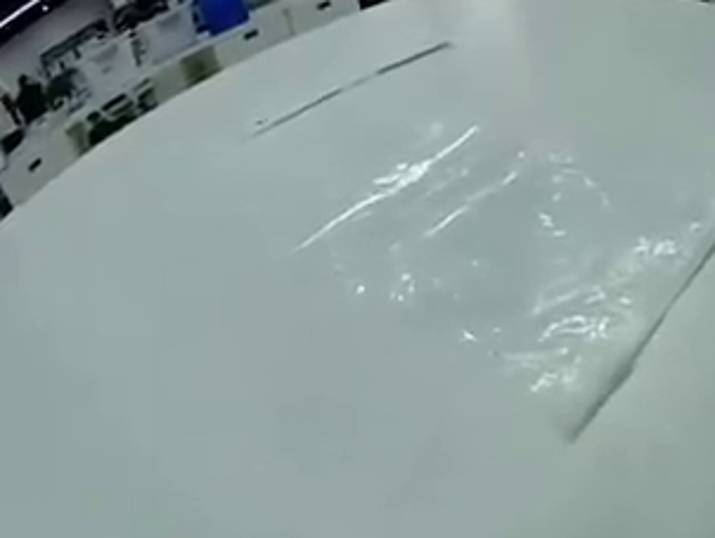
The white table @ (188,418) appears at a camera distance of 23.9 cm.
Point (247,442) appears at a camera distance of 21.4 cm.
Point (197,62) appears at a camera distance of 273.8 cm.
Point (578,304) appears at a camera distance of 20.8 cm.
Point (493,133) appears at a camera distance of 36.5 cm.
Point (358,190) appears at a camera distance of 35.7 cm.
